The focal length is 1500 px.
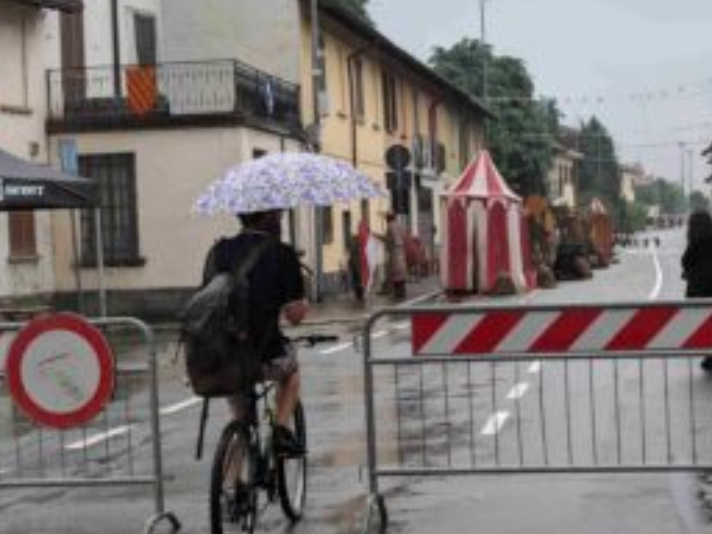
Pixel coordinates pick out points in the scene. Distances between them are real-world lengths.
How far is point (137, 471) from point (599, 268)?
131 ft

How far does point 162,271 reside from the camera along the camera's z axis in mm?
30891

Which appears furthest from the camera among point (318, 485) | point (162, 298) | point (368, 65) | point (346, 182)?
point (368, 65)

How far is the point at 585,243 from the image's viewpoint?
46736 mm

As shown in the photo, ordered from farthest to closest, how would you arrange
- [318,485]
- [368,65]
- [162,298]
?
[368,65] → [162,298] → [318,485]

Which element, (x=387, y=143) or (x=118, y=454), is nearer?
(x=118, y=454)

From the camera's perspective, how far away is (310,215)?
36505mm

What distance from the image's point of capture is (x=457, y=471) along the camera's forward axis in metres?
8.09

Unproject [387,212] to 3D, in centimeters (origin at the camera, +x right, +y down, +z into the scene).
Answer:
(105, -171, 4751)

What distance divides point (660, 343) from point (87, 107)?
81.8ft

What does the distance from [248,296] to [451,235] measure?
77.8 feet

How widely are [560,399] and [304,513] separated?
554 cm

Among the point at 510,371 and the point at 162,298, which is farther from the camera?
the point at 162,298

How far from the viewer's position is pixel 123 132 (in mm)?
30837

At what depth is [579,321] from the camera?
7.66 m

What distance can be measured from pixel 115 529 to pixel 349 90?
34.2 meters

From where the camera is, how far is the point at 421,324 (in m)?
7.84

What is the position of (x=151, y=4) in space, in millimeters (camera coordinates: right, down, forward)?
(-4634, -6057, 35282)

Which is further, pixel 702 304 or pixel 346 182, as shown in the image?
pixel 346 182

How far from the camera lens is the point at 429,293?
37.3 metres

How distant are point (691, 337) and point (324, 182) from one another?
23.3 ft

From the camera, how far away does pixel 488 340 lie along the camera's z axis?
25.4 feet

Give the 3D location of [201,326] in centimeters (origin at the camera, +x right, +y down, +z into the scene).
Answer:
(-74, 29, 751)
